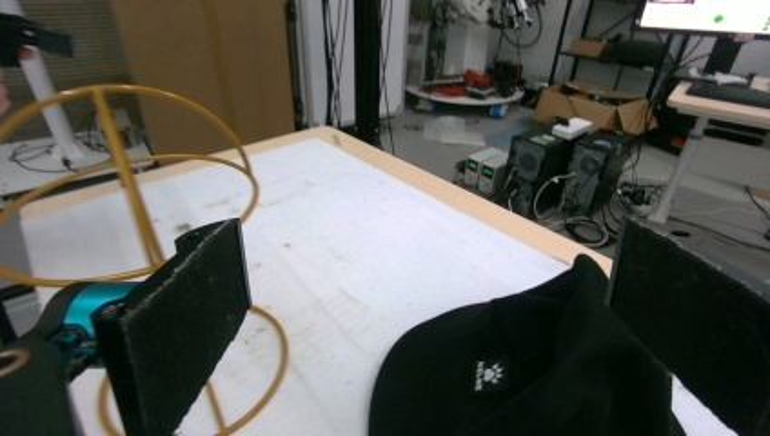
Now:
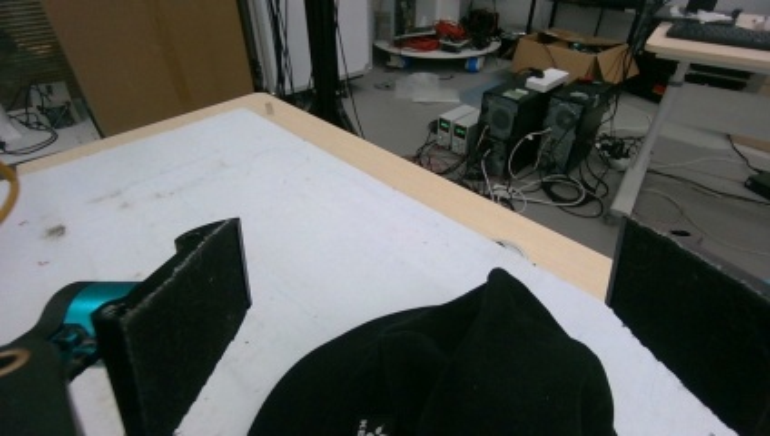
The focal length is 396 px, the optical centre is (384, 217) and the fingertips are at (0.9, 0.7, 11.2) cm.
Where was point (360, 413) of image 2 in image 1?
[477, 356]
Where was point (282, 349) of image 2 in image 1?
[387, 326]
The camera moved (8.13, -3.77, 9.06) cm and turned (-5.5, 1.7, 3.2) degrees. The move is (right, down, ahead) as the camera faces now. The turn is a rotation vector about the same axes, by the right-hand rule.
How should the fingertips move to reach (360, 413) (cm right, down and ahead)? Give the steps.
Same point in image 1: (477, 356)
Lens distortion: small
Without the rotation = (477, 356) rotated by (5.5, -1.7, -3.2) degrees = (469, 309)
Disparity in x = 469 - 360 = 109 px
Pixels from centre = 469 - 384 = 85 px
Depth = (focal length · move right - pixels from centre · move ahead) / disparity = (396 · 8.13 - 85 · 9.06) / 109 = (3219.48 - 770.1) / 109 = 2449.38 / 109 = 22.5 cm
Right of the camera = (x - centre x) · depth / focal length = (360 - 384) · 22.5 / 396 = -1.4 cm
Down from the camera = (y - centre y) · depth / focal length = (413 - 217) · 22.5 / 396 = 11.1 cm
Offset = (right, down, depth) - fingertips = (-1.4, 11.1, 22.5) - (0.9, 0.7, 11.2) = (-2.3, 10.4, 11.3) cm
Between the fingers? no
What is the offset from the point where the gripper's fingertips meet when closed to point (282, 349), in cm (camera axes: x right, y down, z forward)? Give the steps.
Same point in image 1: (387, 326)
Lens distortion: small
Without the rotation = (387, 326) rotated by (5.5, -1.7, -3.2) degrees = (380, 286)
Disparity in x = 380 - 282 = 98 px
Pixels from centre = 380 - 384 = -4 px
Depth = (focal length · move right - pixels from centre · move ahead) / disparity = (396 · 8.13 - (-4) · 9.06) / 98 = (3219.48 - (-36.24)) / 98 = 3255.72 / 98 = 33.2 cm
Right of the camera ≈ -8.7 cm
Down from the camera ≈ 11.2 cm
Offset = (right, down, depth) - fingertips = (-8.7, 11.2, 33.2) - (0.9, 0.7, 11.2) = (-9.6, 10.5, 22.0) cm
Between the fingers? no
